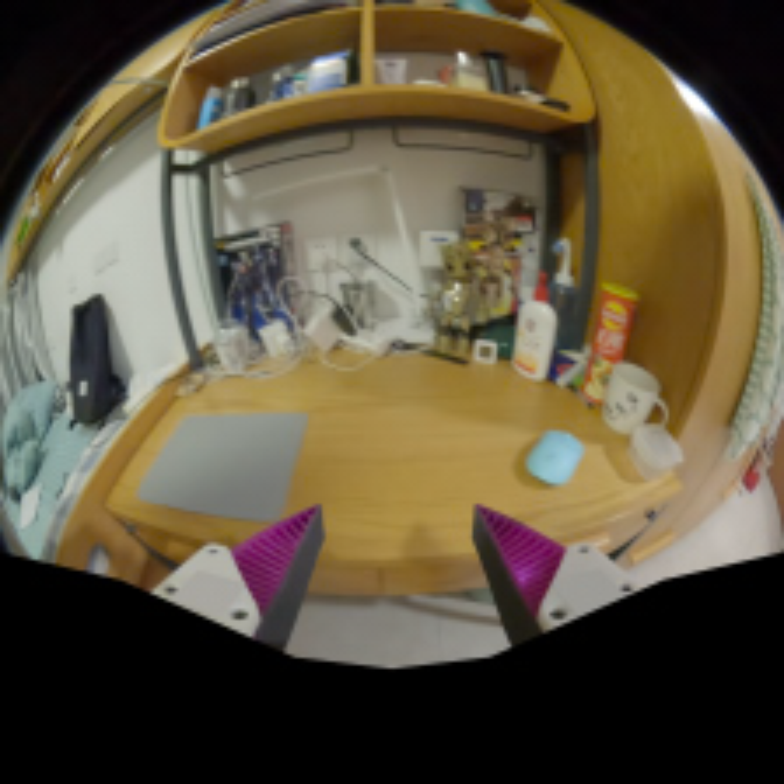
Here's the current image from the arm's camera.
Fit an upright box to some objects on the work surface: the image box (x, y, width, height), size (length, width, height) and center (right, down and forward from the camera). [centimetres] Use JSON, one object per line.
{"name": "light blue object", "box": [525, 430, 59, 56], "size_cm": [9.3, 6.4, 3.4], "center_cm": [21.5, 8.9, 35.6]}

